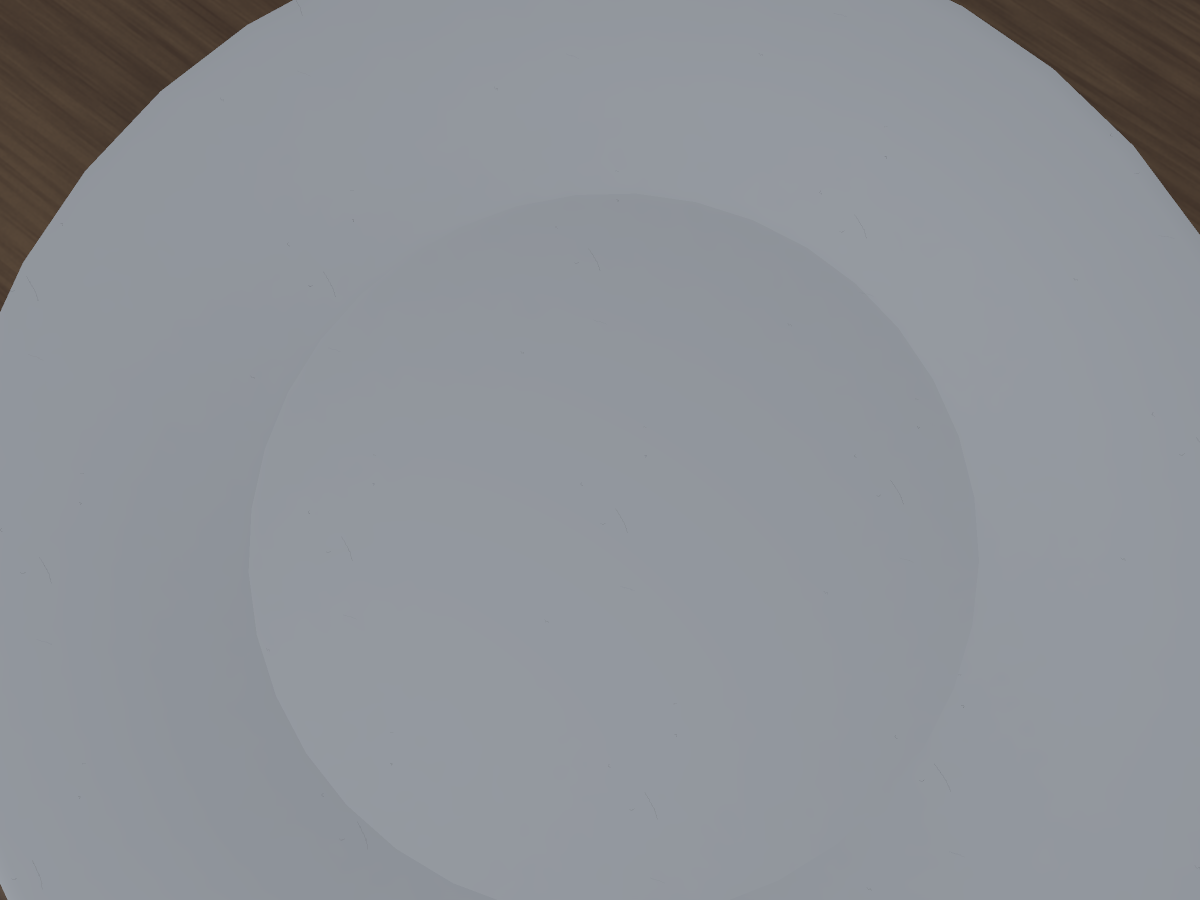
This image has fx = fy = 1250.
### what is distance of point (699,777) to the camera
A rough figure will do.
approximately 0.22 meters

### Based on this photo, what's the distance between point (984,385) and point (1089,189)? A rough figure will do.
approximately 0.04 meters

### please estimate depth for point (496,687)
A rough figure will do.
approximately 0.23 meters

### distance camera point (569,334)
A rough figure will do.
approximately 0.24 meters

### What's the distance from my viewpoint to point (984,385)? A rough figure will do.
approximately 0.23 meters

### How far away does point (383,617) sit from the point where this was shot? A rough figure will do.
approximately 0.23 meters

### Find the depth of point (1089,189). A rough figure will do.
approximately 0.23 meters

